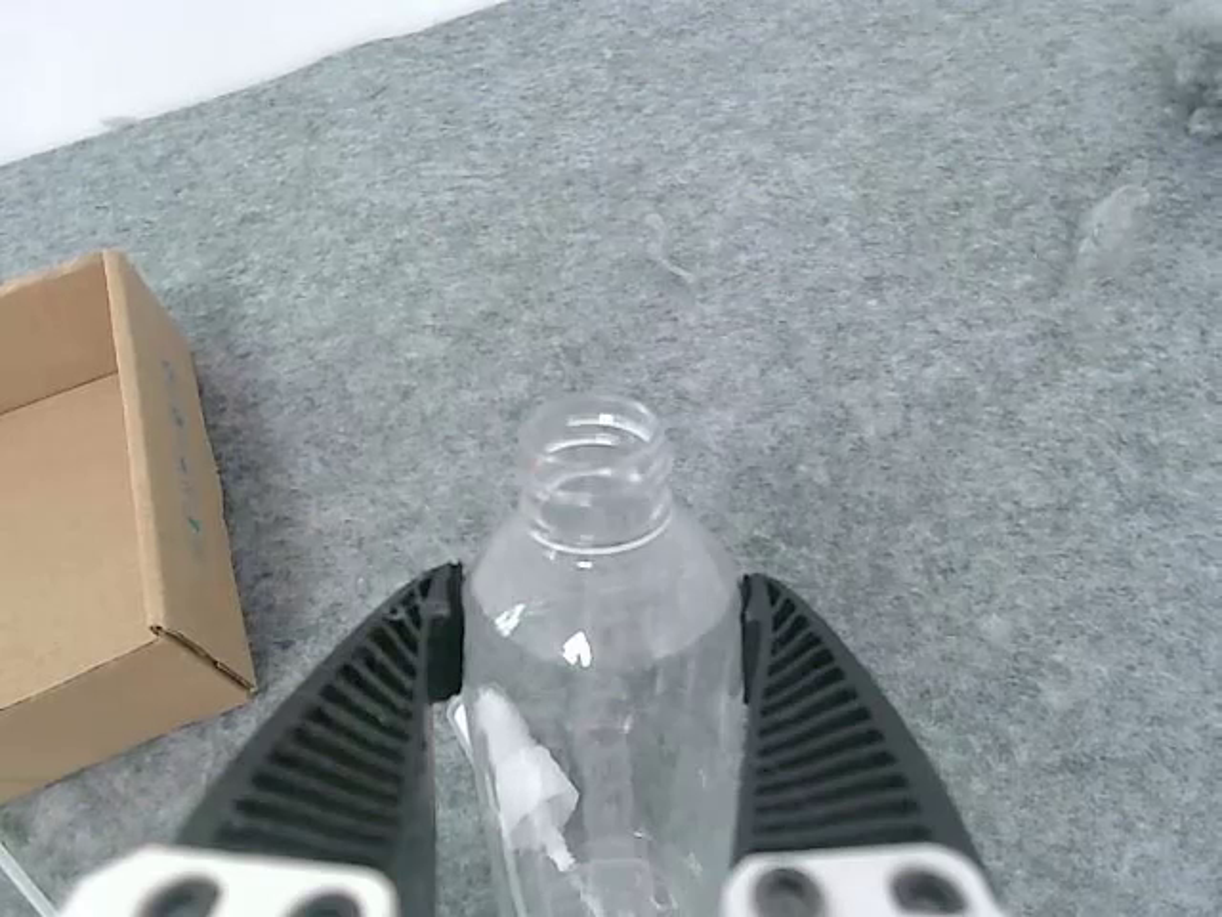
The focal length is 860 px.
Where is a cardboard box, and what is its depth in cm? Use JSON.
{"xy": [125, 648], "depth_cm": 23.0}
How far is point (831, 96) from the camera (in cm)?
47.4
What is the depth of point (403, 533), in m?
0.32
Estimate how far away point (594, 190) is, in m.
0.43
